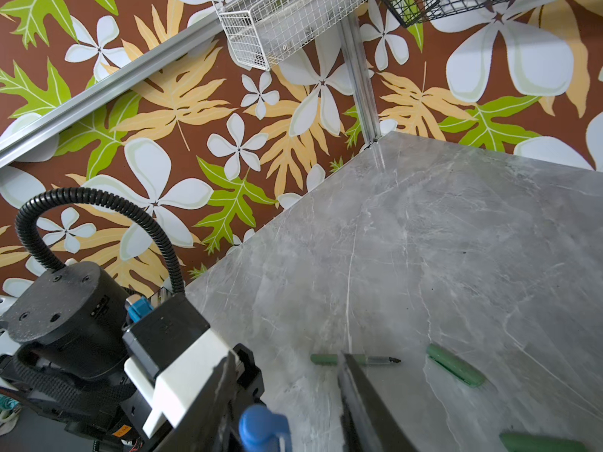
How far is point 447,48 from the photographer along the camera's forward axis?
1.607 ft

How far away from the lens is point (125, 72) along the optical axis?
0.428 m

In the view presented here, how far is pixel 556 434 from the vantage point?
0.828ft

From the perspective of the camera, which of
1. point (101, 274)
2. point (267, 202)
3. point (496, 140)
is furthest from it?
point (267, 202)

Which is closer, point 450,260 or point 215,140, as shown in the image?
point 450,260

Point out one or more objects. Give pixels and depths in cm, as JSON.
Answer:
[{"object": "green pen", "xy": [372, 359], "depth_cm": 34.9}]

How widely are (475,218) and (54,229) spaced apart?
79.3cm

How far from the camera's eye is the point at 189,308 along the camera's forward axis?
0.403 ft

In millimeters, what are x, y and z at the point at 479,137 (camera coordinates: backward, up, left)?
(-541, 167, -356)

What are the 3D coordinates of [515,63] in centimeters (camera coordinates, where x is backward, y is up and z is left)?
(-42.3, 23.8, -33.2)

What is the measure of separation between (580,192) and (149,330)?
566 mm

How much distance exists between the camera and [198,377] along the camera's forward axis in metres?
0.107

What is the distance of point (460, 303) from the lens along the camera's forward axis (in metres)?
0.359

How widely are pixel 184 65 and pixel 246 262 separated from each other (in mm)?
412

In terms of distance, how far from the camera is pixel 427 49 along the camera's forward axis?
520 mm

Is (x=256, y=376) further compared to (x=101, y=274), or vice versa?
(x=256, y=376)

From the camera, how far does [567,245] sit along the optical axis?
1.181 feet

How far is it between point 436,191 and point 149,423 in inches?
21.22
